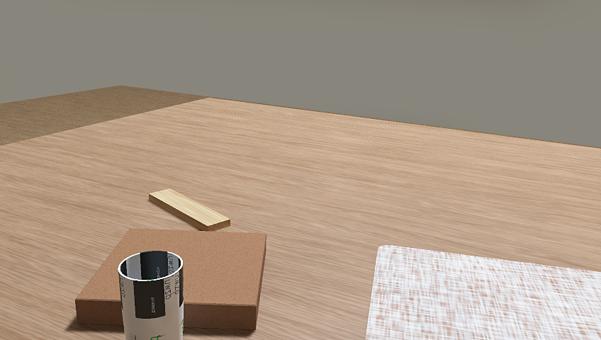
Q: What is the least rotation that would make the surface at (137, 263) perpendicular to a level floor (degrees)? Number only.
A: 0
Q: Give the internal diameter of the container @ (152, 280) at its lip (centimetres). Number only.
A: 3.8
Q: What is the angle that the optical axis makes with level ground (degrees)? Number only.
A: 18
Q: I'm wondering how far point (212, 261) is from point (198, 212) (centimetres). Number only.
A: 14.2
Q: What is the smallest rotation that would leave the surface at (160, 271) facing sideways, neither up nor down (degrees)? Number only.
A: 1
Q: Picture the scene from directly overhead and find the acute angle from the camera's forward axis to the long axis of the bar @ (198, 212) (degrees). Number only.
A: 45
